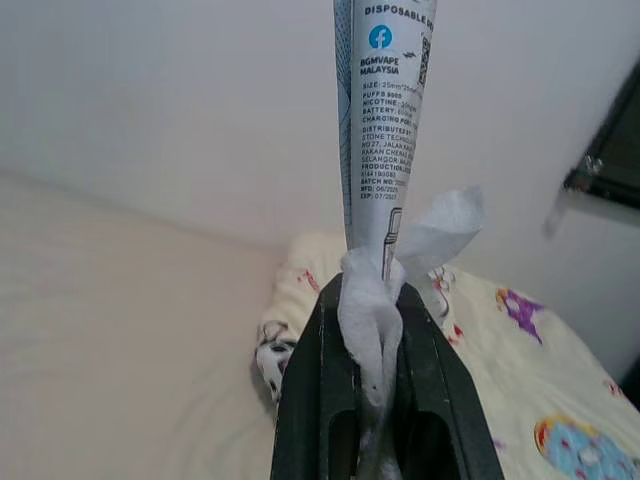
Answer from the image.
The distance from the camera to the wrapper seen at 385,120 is 3.4 inches.
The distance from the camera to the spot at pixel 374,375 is 2.8 inches.
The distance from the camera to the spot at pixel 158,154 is 33.4 inches.
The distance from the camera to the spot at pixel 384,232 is 3.3 inches.
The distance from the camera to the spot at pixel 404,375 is 2.7 inches.
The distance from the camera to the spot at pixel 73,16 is 30.7 inches.
